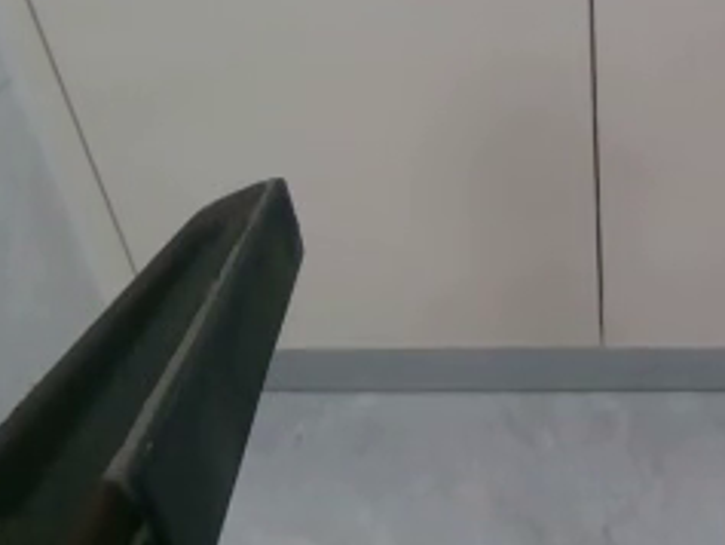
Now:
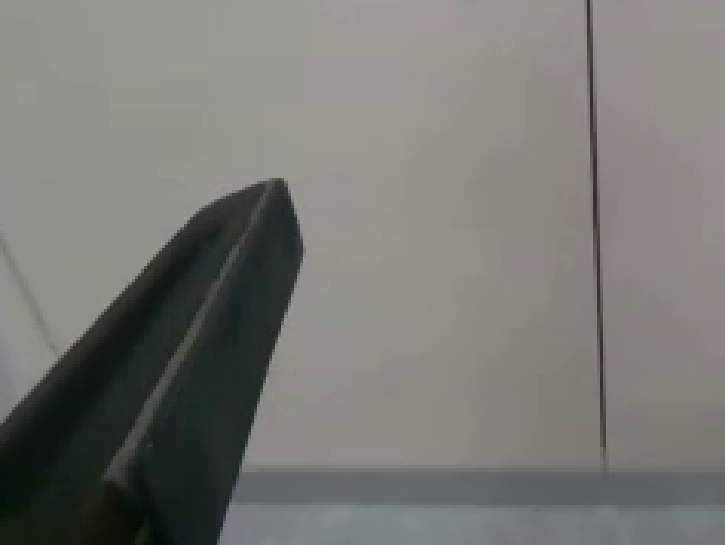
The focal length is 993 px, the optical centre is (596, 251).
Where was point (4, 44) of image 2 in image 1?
out of view
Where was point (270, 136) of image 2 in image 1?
[317, 33]
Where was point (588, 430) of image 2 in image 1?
[588, 308]
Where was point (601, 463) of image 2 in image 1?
[598, 342]
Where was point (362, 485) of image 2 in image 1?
[385, 373]
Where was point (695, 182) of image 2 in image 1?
[679, 73]
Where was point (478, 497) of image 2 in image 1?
[489, 385]
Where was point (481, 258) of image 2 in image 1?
[496, 145]
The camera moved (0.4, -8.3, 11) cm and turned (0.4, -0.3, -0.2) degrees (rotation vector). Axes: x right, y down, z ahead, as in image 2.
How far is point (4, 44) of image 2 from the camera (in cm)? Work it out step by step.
Same point in image 1: out of view, so can't triangulate
Estimated depth ≈ 57.3 cm
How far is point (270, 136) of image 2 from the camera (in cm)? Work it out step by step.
Same point in image 1: (317, 33)
Lens distortion: small
Without the rotation = (317, 33) rotated by (-0.4, 0.3, 0.2) degrees = (324, 40)
Shift in y = 40 − 136 = -96 px
Pixels from centre = 40 − 251 = -211 px
Depth = (focal length × move down − pixels from centre × move ahead) / shift = (993 × (-8.3) − (-211) × 11) / (-96) = (-8241.9 − (-2321)) / (-96) = -5920.9 / (-96) = 61.7 cm
